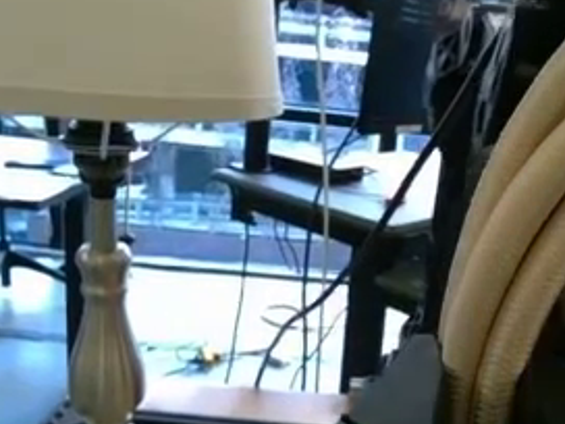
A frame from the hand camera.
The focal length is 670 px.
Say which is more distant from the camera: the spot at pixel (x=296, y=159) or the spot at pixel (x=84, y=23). The spot at pixel (x=296, y=159)
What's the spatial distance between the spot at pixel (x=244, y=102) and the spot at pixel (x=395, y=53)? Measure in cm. 70.9 centimeters
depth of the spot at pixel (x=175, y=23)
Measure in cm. 42.0 centimeters
